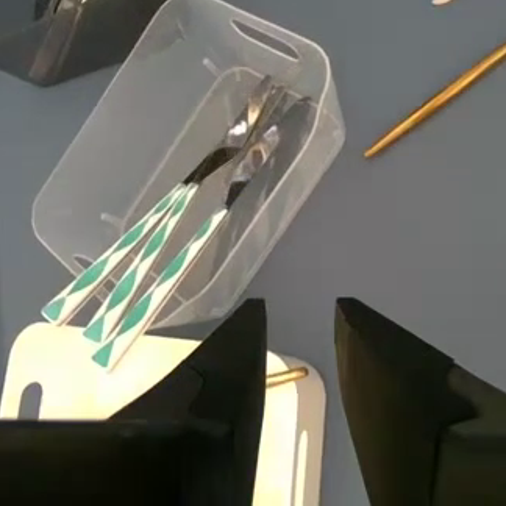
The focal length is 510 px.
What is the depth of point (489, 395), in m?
0.065
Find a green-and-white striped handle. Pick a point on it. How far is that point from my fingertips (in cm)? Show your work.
Where the fingertips would meet: pixel (297, 318), depth ≈ 11.0 cm
Green-and-white striped handle: pixel (141, 317), depth ≈ 28.0 cm
Ahead = object depth - fingertip depth = 28.0 - 11.0 = 17.0 cm
Right of the fingertips ≈ -7.1 cm
Down from the fingertips ≈ 2.9 cm
Straight-line distance = √(ahead² + right² + down²) = √(17.0² + (-7.1)² + 2.9²) = 18.6 cm
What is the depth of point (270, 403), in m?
0.258
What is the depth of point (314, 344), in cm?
32.7
